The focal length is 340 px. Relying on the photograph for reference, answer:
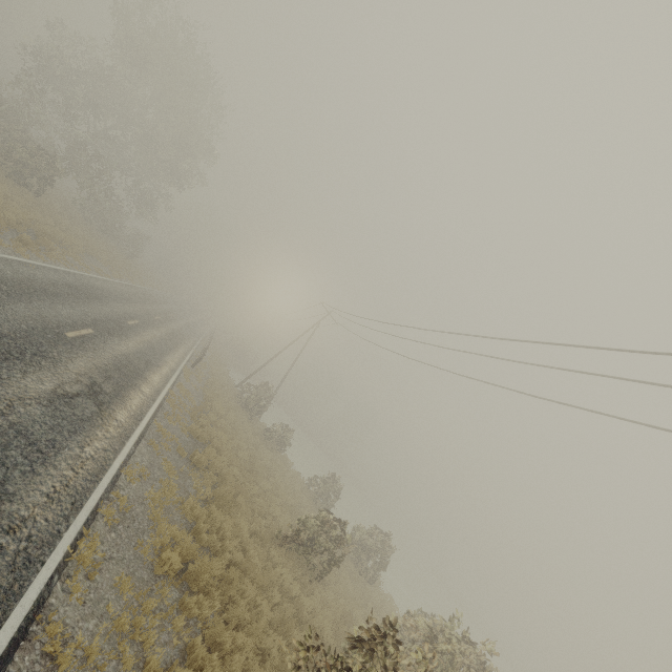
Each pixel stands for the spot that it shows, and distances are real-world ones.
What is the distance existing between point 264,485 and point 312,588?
5823mm

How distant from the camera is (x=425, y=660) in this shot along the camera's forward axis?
600 cm

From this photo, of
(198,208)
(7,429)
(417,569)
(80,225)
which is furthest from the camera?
(198,208)

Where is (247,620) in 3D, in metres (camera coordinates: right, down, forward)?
(-2.02, 6.45, 7.63)

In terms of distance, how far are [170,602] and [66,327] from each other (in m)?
9.30

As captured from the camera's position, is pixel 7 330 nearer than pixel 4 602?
No

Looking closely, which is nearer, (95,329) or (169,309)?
(95,329)

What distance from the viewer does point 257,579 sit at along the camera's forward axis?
29.7 ft

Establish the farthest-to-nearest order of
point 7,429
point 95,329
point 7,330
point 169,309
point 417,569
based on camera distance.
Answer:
point 417,569 > point 169,309 > point 95,329 > point 7,330 > point 7,429

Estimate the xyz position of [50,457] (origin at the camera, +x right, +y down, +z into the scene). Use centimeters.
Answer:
(-552, 235, 651)

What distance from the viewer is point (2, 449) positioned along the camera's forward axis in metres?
5.71

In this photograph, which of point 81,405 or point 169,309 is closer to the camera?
point 81,405

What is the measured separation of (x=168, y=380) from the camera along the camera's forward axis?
54.3 ft

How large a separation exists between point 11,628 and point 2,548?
3.41 ft

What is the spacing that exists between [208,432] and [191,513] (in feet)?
17.0

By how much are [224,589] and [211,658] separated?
6.14ft

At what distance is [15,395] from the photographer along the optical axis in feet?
22.6

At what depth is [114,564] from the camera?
6.18 m

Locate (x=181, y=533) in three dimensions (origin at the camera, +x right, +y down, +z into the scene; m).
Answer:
(-3.61, 4.61, 7.83)

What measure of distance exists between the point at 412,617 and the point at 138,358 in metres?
14.3

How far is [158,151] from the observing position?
104 feet

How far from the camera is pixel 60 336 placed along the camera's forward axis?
34.1 feet
